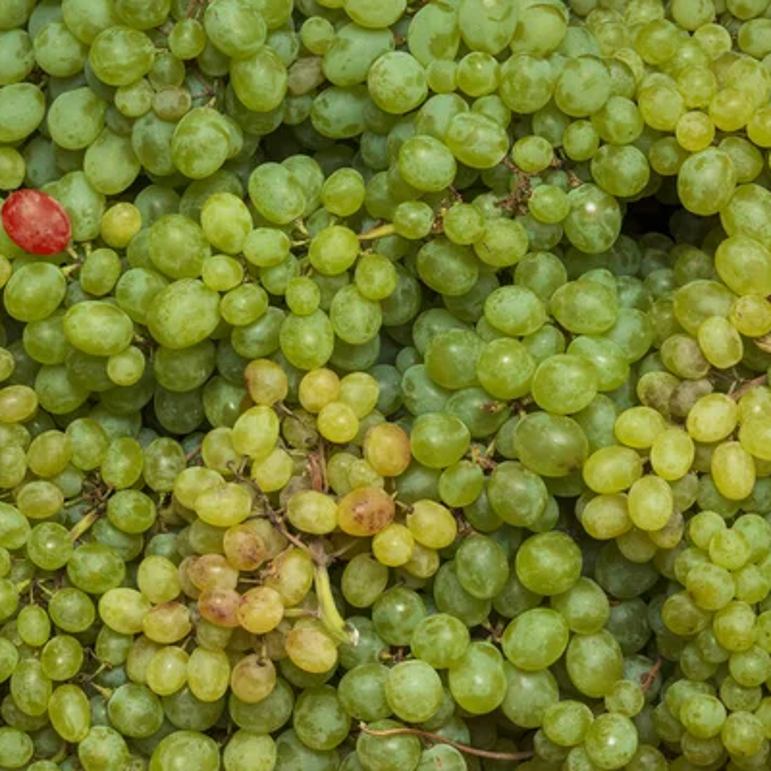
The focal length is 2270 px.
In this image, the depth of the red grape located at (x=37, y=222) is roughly 564 mm.
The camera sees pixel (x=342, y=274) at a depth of 570 mm.
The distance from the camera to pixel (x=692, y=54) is 576 mm.
